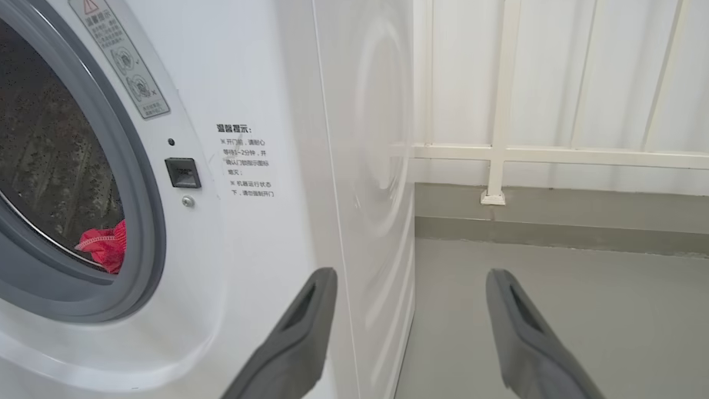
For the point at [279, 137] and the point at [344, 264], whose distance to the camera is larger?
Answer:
the point at [344, 264]
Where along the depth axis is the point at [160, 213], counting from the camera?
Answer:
317 millimeters
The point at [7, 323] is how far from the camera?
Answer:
445 millimeters
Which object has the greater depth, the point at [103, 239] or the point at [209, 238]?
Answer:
the point at [103, 239]
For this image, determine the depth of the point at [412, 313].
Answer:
797 millimeters
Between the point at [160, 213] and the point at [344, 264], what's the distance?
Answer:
151 millimeters
